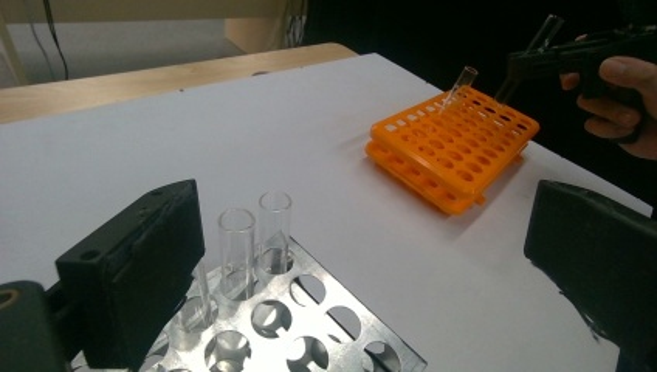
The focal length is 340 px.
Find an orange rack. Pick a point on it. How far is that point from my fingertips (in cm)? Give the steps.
Where the fingertips would meet: at (356, 208), depth ≈ 11.4 cm
Orange rack: at (448, 148), depth ≈ 35.5 cm
Ahead = object depth - fingertip depth = 35.5 - 11.4 = 24.1 cm
Right of the fingertips ≈ 11.7 cm
Down from the fingertips ≈ -4.8 cm
Distance = √(ahead² + right² + down²) = √(24.1² + 11.7² + (-4.8)²) = 27.2 cm
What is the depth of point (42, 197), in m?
0.260
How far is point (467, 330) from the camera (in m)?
0.257
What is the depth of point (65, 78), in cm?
131.9
